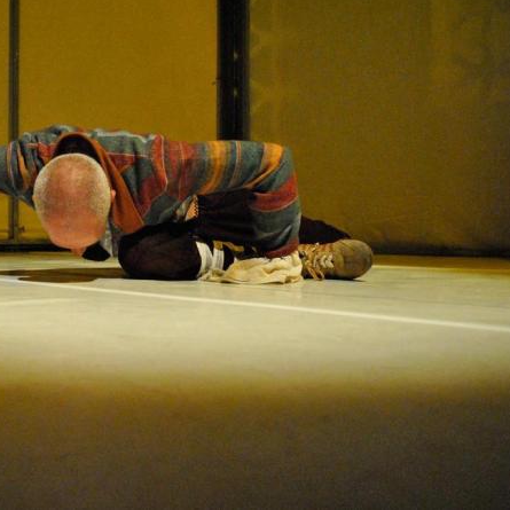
Distance from pixel (x=261, y=155) to the striped sweater at (x=125, y=166)? Round it.
=> 0.3 metres
From this vantage point, how far off is the striped sweater at (x=125, y=166)? Round it.
=> 2.1 metres
Is the camera more than 3 metres away from pixel (x=261, y=155)? Yes or no?
=> no
Find the depth of the shoe at (x=336, y=259). Round it.
=> 2.4 metres
